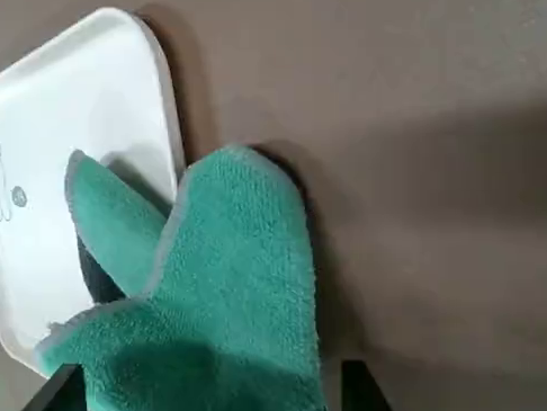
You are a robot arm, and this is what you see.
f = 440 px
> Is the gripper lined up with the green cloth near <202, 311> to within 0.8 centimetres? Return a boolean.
false
